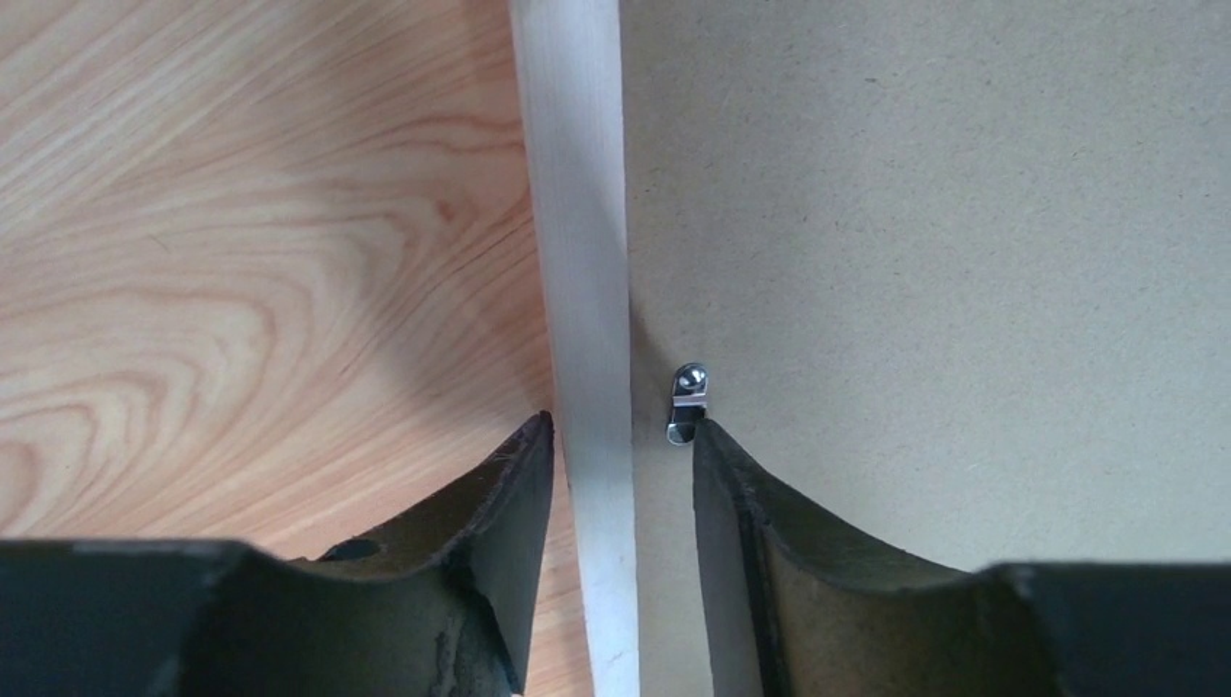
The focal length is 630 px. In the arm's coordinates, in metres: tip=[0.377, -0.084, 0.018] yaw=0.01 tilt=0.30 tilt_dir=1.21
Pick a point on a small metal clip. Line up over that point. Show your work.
Small metal clip: at (690, 388)
Spot straight below the gripper: (621, 428)
Gap right in the image ≈ 0.016 m
Gap up in the image ≈ 0.009 m
Image right, in the arm's axes = (cos(yaw), sin(yaw)) = (cos(0.01), sin(0.01)) = (1.000, 0.010)
Image up, in the arm's axes = (-sin(yaw), cos(yaw)) = (-0.010, 1.000)
Move = gap right × image right + gap up × image up = 0.016 × (1.000, 0.010) + 0.009 × (-0.010, 1.000) = (0.016, 0.009) m
Target = tip + move = (0.377, -0.084) + (0.016, 0.009) = (0.393, -0.075) m
Distance to move = √(0.016² + 0.009²) = 0.018 m
Lined up already (within 0.02 m)? 0.018 < 0.02, so yes
